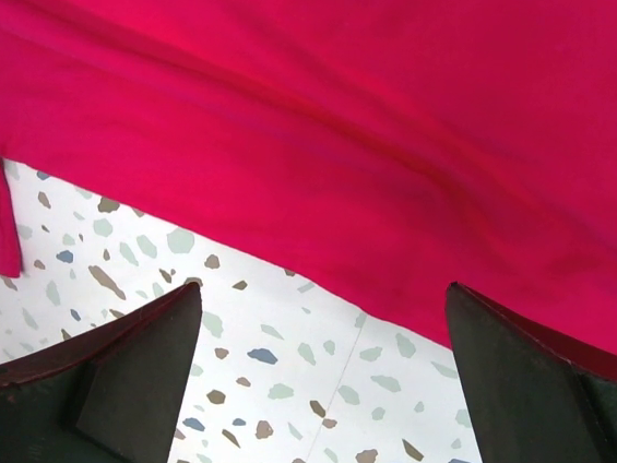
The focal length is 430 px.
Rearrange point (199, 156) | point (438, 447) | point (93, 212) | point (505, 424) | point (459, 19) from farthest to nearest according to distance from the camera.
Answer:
point (93, 212) > point (438, 447) > point (199, 156) > point (459, 19) > point (505, 424)

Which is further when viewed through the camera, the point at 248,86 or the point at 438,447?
the point at 438,447

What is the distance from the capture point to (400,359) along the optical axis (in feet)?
0.747

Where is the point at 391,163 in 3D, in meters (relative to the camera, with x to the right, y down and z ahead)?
(0.036, -0.030, 0.186)

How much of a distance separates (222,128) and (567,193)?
15.4cm

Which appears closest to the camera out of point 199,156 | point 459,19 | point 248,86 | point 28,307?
point 459,19

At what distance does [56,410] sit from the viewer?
0.070 meters

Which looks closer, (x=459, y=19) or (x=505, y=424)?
(x=505, y=424)

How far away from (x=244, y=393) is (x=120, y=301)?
0.102 m

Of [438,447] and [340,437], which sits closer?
[438,447]

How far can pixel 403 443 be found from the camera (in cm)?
25.2

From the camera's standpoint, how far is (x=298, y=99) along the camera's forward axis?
0.620 ft

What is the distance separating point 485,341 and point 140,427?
0.088 m

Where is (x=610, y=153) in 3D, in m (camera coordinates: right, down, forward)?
(0.113, -0.029, 0.155)

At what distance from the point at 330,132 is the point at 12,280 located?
0.903ft

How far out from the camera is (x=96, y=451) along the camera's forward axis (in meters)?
0.082

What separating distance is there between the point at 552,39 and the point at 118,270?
10.25 inches

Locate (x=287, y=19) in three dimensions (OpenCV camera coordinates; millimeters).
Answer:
(-8, -86, 176)

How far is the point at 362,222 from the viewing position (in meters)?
0.202

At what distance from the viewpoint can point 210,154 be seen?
21.6cm

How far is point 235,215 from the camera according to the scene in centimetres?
22.6

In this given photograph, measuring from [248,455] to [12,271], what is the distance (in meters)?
0.214

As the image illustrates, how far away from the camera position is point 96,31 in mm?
210
